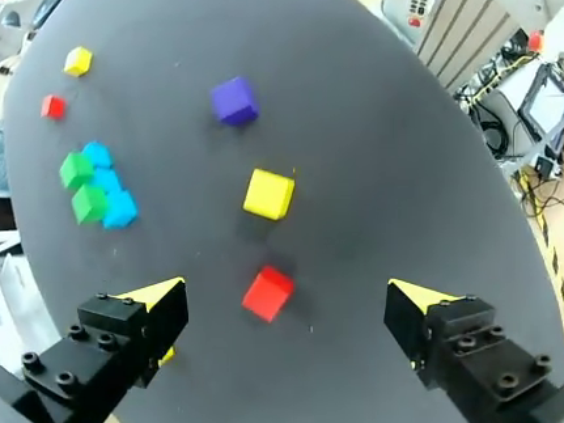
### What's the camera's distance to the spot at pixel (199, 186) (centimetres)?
26.4 cm

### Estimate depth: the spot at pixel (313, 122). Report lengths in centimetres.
23.6 cm

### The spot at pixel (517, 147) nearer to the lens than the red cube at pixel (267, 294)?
no

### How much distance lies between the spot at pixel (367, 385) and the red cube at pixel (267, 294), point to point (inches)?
6.0 in

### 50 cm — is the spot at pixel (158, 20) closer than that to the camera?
yes

